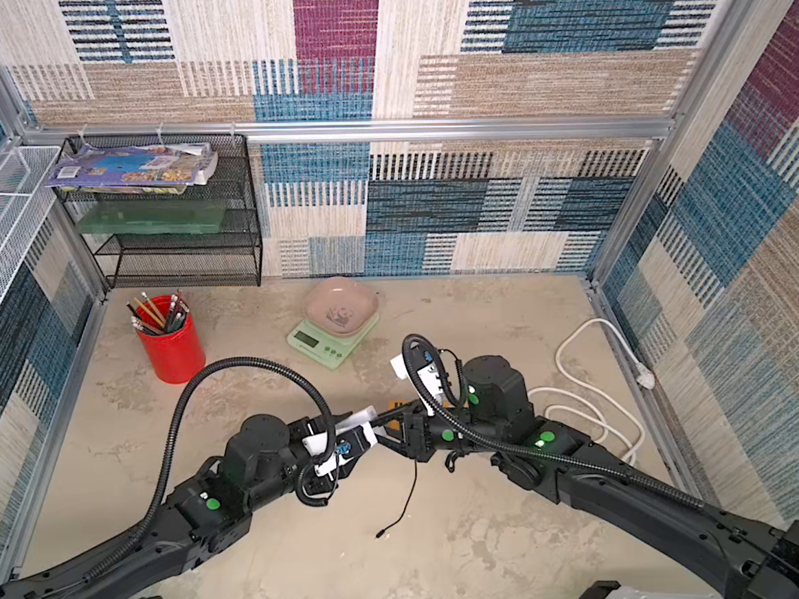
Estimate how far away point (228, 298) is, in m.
1.202
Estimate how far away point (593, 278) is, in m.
1.251
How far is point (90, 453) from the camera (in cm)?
96.4
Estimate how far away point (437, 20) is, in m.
0.828
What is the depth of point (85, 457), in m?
0.966
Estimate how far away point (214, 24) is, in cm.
82.5
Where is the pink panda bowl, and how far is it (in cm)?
(340, 306), 112.4 cm
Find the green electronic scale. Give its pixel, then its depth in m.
(330, 352), 1.079 m
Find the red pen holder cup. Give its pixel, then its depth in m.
(165, 328), 1.002 m
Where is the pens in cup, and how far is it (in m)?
(155, 314), 0.997 m
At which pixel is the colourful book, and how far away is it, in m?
(148, 169), 0.830 m
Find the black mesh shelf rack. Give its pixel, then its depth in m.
(174, 209), 1.049 m
